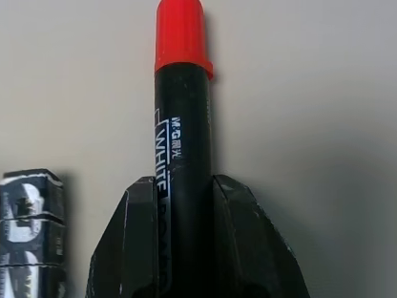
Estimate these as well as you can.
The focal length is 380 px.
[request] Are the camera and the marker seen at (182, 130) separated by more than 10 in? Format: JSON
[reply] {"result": false}
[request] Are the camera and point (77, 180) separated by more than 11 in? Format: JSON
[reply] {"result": false}
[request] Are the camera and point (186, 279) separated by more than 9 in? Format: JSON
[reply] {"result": false}
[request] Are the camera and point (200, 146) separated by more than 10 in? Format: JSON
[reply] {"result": false}
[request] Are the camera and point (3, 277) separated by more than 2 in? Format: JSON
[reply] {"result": true}
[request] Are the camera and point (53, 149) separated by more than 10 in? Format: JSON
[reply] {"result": false}
